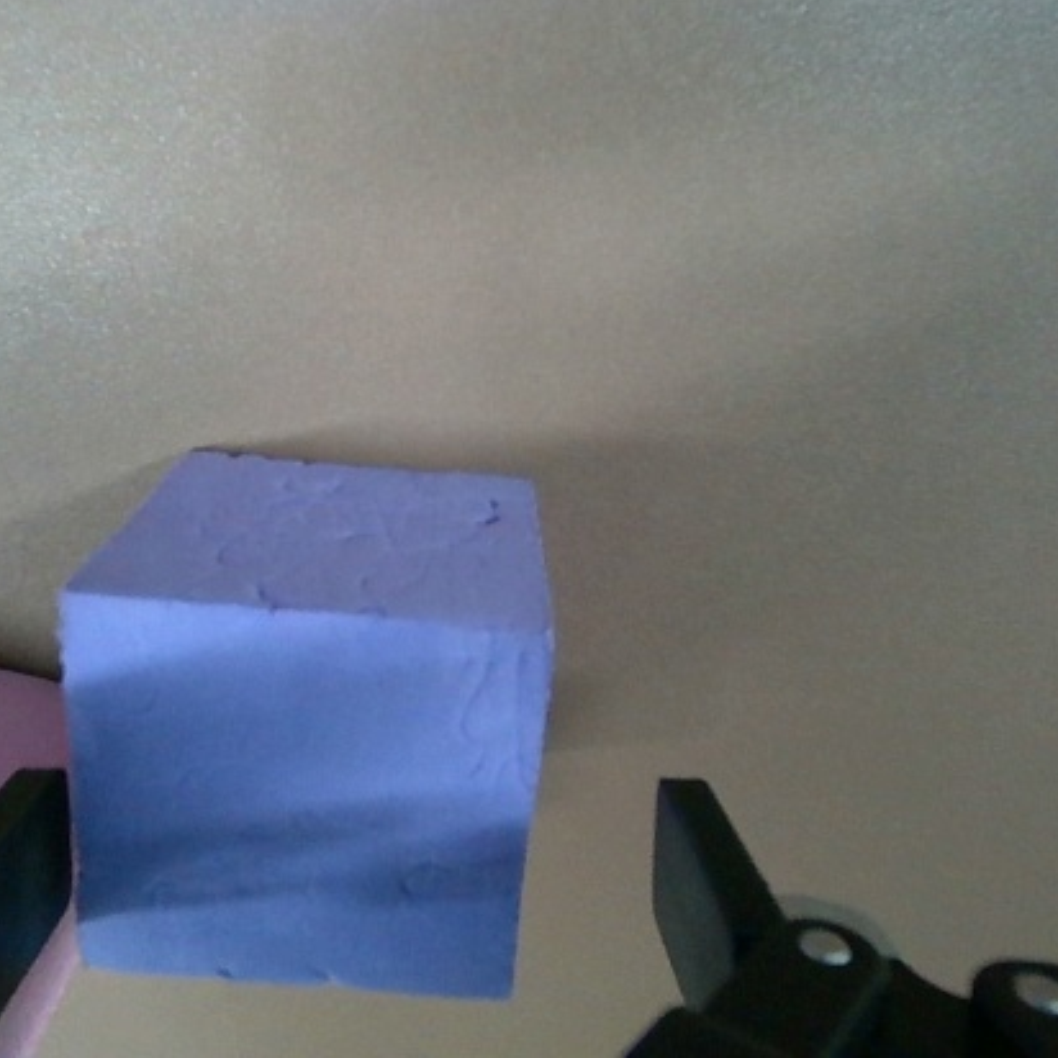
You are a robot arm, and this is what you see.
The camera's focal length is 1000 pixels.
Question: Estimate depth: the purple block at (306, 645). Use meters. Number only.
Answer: 0.12

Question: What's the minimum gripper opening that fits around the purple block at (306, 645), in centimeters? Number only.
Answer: 6

